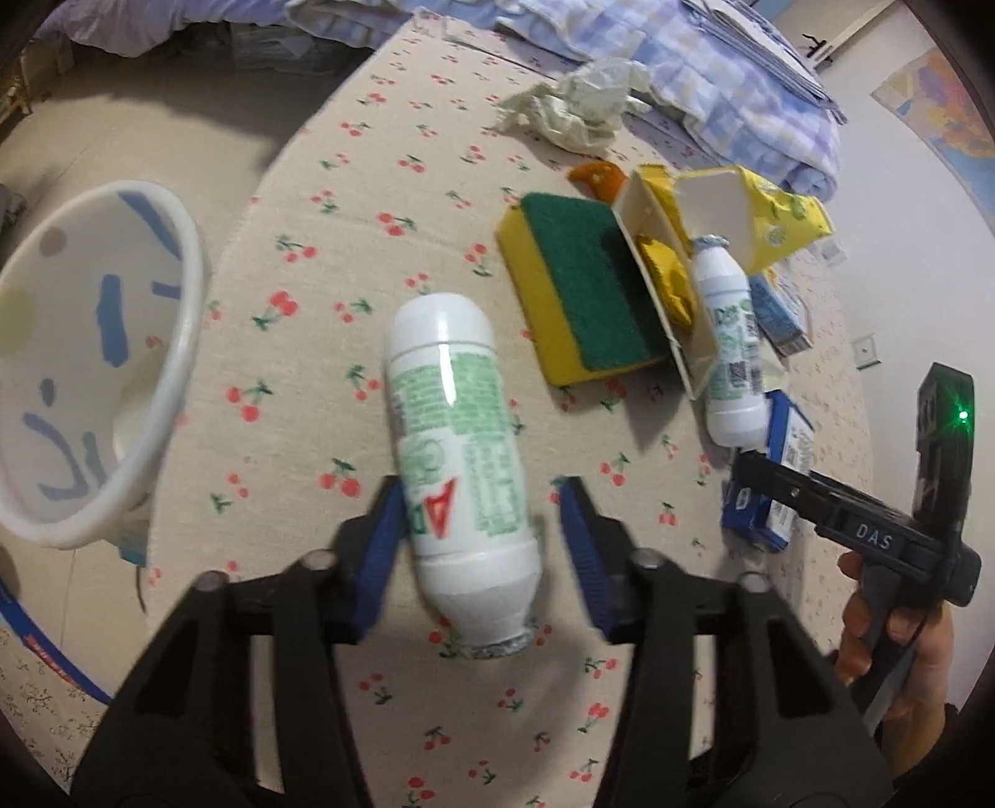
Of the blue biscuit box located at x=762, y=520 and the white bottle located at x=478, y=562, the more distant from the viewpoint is the blue biscuit box.
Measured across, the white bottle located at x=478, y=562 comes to 1.4 inches.
